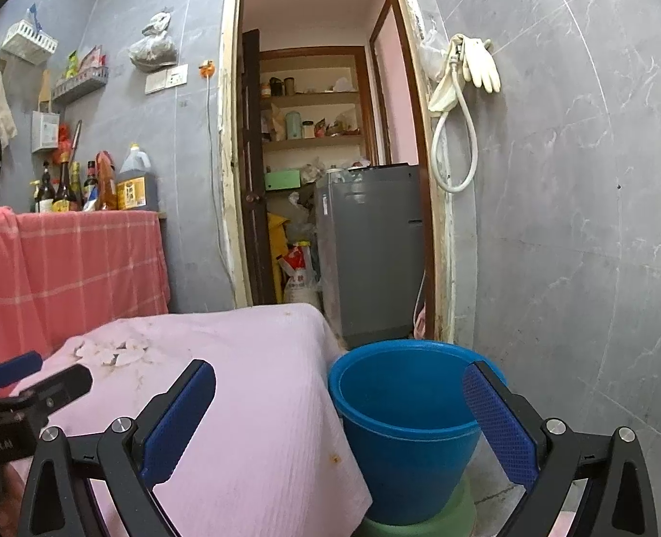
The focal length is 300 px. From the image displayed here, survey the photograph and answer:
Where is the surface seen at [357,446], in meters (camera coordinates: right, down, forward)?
(0.034, 0.232, 0.338)

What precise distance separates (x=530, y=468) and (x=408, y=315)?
4.659 feet

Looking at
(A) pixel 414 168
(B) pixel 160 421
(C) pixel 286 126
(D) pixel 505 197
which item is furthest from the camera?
(C) pixel 286 126

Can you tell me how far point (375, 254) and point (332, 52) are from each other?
177.8 centimetres

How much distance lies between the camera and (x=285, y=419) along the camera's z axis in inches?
8.75

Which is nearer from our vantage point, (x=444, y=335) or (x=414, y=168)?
(x=444, y=335)

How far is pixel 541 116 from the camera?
53.2cm

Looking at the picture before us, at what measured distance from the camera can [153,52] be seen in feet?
2.261

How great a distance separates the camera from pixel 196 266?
2.996ft

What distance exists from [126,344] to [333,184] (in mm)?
1076

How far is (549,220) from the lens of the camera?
0.592 m

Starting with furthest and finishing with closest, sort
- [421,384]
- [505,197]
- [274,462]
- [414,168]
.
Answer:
[414,168] → [505,197] → [421,384] → [274,462]

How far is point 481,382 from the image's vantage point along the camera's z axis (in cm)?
9.0

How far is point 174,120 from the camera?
823 mm

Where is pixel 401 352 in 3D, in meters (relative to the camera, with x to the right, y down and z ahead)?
(0.132, 0.155, 0.525)

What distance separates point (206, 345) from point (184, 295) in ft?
2.151

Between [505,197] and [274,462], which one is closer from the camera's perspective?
[274,462]

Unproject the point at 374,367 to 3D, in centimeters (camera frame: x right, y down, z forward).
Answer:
(8.1, 18.1, 51.6)

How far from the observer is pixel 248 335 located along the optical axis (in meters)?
0.383

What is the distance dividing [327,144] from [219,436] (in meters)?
2.253

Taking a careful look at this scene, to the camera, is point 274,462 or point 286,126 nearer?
point 274,462

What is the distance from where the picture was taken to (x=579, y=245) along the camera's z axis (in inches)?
19.55

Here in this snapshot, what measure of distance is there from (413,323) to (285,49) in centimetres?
220.9
